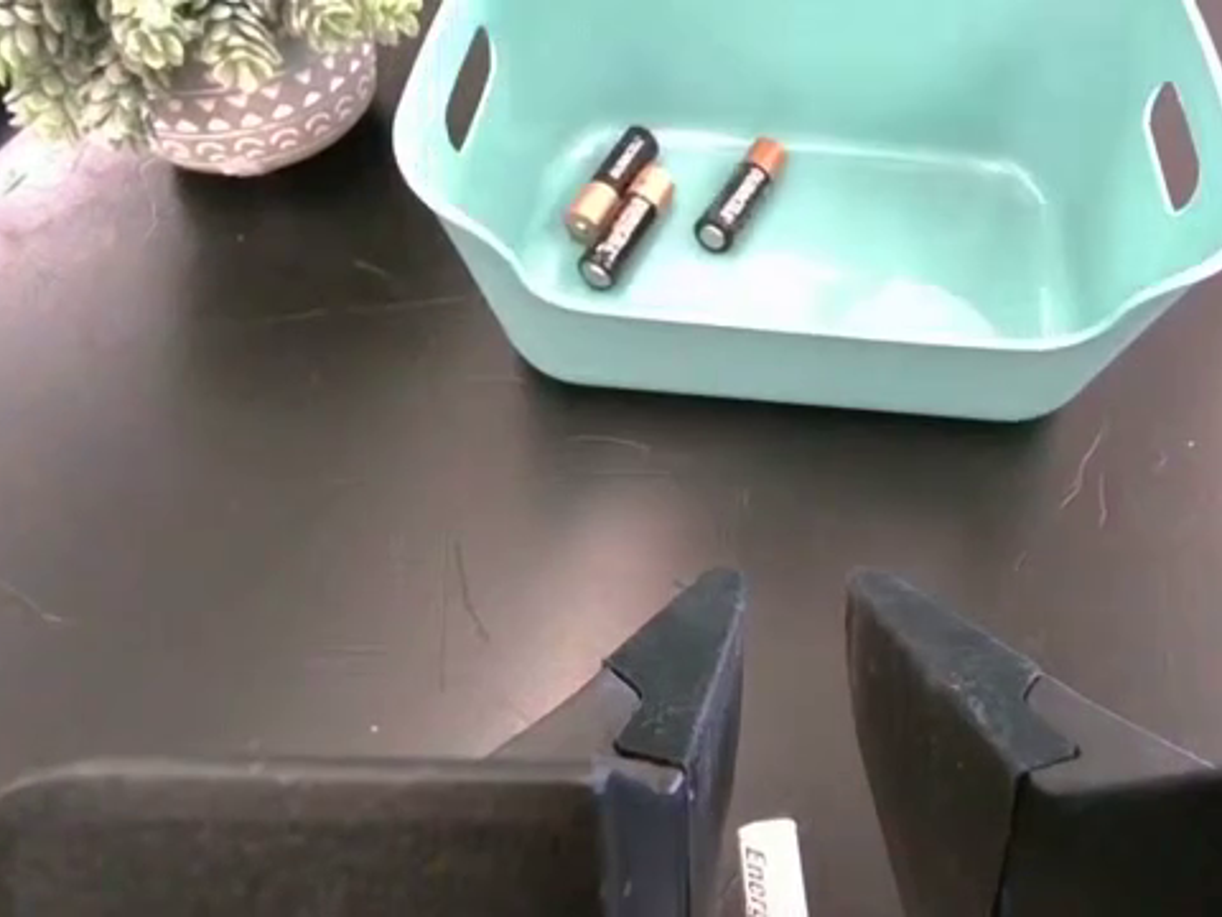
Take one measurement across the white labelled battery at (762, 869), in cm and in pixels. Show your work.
Physical size: about 1.4 cm
Endpoints: (739, 873), (800, 865)
Size in the image = sqrt((800 - 739)^2 + (873 - 865)^2) = 62 px
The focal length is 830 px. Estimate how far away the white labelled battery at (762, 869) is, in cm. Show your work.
Depth = focal length * physical size / size in the image = 830 * 1.4 / 62 = 18.7 cm
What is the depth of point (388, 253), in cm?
28.0
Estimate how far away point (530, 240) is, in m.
0.270
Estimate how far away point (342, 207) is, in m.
0.290
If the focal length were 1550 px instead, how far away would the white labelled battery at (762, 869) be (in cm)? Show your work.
Depth = focal length * physical size / size in the image = 1550 * 1.4 / 62 = 35.0 cm
